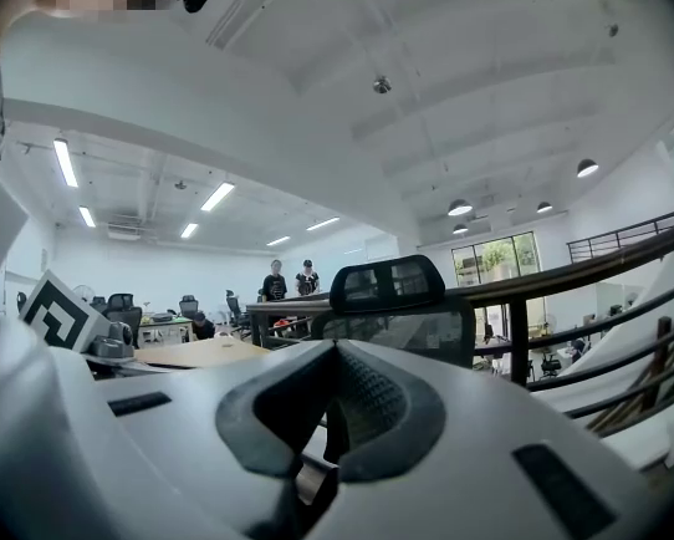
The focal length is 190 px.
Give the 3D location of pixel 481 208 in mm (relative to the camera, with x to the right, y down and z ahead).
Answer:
(4448, -1780, 4741)

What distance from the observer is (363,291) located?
0.63 meters

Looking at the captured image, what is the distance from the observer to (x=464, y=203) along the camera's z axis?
10.228 feet

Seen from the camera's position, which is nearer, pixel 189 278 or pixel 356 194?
pixel 356 194

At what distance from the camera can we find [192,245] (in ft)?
17.04

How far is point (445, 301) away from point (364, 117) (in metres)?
3.29

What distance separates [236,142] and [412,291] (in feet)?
5.74

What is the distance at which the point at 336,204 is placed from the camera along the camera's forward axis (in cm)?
262.7

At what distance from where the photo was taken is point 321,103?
2.17 metres

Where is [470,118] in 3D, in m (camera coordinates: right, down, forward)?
(2.478, -2.675, 2.359)

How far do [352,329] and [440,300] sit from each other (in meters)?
0.30

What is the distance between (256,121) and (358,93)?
1.68 meters

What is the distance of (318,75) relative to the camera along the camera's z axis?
168.2 centimetres

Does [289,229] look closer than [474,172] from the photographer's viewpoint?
No

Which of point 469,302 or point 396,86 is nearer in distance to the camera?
point 469,302

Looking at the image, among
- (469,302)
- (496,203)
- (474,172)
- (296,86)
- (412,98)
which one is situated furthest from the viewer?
(496,203)

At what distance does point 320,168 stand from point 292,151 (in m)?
0.49

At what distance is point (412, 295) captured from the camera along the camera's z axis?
1.881 feet

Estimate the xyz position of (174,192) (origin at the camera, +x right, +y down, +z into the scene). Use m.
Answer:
(-3.913, -1.781, 3.411)

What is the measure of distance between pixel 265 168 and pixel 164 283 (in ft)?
17.99

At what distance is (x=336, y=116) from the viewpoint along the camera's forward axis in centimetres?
244.6

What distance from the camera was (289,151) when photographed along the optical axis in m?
1.80

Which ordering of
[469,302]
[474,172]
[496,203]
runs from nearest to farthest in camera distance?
[469,302] < [474,172] < [496,203]
